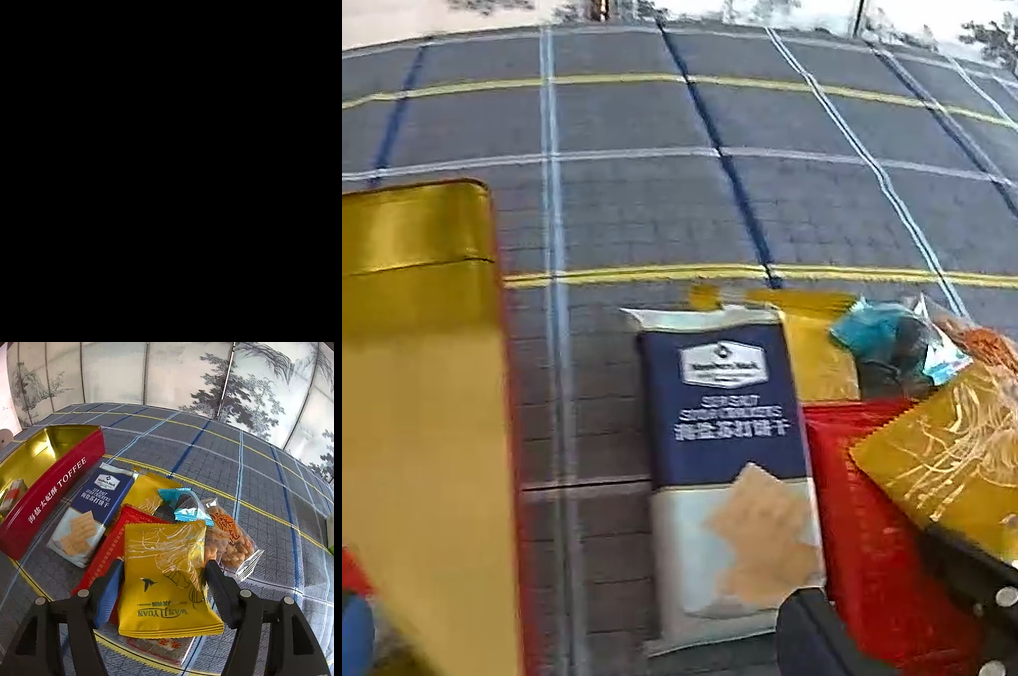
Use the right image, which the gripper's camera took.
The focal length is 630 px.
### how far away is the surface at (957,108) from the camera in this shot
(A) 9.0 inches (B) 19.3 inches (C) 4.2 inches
(B) 19.3 inches

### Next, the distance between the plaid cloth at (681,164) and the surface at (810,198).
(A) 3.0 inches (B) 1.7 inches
(A) 3.0 inches

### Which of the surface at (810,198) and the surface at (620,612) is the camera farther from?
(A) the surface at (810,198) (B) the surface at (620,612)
(A) the surface at (810,198)

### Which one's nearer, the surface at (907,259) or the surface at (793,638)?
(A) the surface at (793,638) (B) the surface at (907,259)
(A) the surface at (793,638)

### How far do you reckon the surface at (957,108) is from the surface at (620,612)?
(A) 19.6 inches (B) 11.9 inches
(A) 19.6 inches

